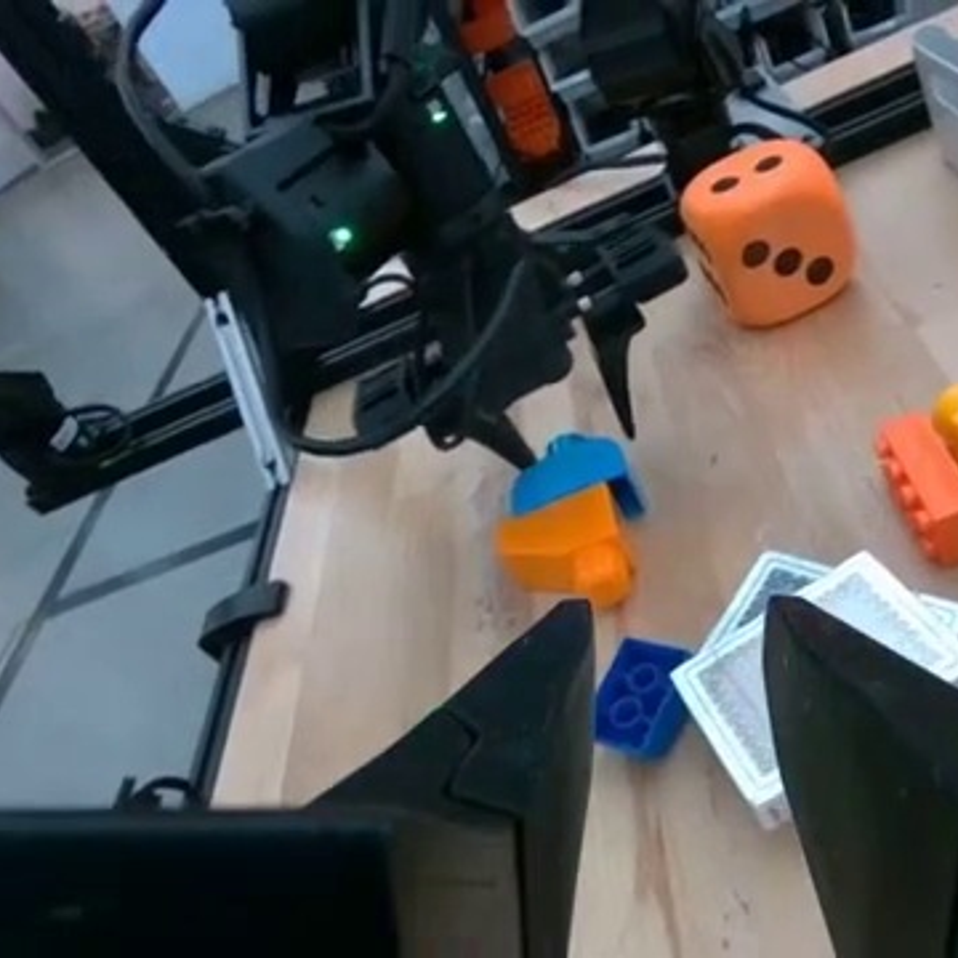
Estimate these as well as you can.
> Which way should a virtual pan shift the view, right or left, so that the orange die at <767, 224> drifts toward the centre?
right
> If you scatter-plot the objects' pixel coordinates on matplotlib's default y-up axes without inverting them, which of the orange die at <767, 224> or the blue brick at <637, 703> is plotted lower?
the orange die
